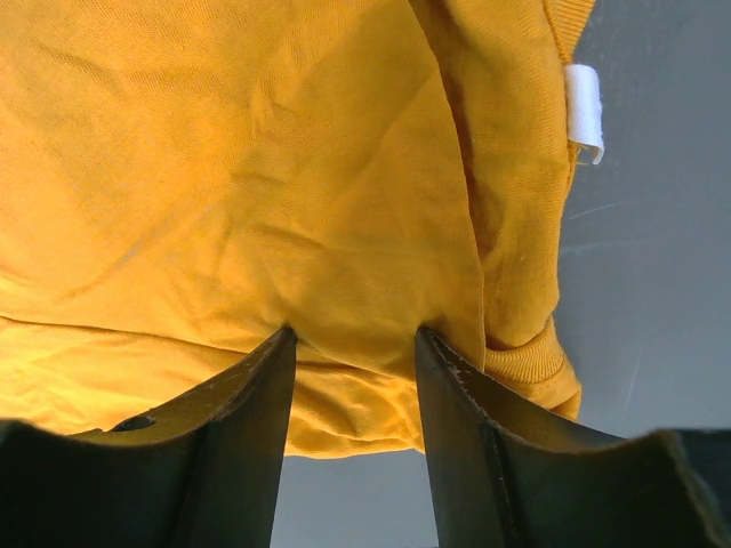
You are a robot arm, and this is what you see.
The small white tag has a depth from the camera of 8.4 centimetres.
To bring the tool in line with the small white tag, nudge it right.
